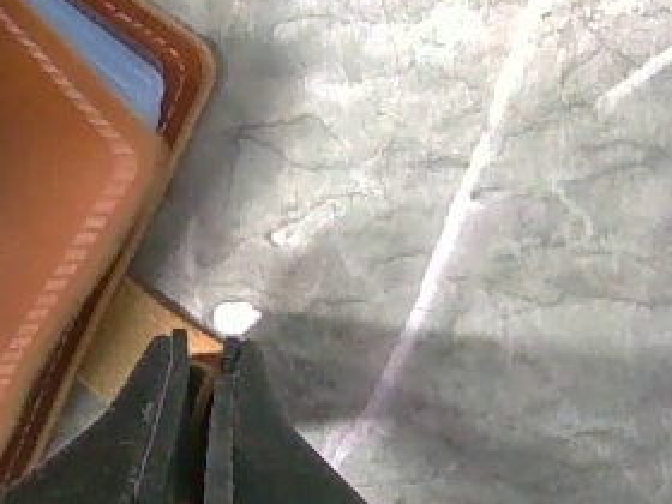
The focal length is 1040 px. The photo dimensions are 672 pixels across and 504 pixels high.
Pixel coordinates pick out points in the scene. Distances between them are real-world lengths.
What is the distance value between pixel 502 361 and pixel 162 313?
5.5 cm

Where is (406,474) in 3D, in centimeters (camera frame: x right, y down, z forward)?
(1.0, 3.2, 15.4)

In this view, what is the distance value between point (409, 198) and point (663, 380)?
4.0 centimetres

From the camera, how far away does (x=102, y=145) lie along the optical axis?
0.444 feet

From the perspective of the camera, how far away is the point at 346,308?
15.3 centimetres

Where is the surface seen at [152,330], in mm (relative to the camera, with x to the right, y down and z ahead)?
(-30, 12, 166)

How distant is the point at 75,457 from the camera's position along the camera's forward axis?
9.6 cm

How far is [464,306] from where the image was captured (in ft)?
0.475

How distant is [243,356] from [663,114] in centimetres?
6.0

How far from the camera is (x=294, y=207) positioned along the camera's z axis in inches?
6.03

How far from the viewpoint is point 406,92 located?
0.465 feet

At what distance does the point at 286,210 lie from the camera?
0.504 ft

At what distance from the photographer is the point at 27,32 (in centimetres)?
14.3

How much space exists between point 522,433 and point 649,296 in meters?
0.026

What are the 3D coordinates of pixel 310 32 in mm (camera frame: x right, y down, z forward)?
(-4, -31, 146)

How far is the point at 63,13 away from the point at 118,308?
0.158ft

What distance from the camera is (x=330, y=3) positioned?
0.472ft
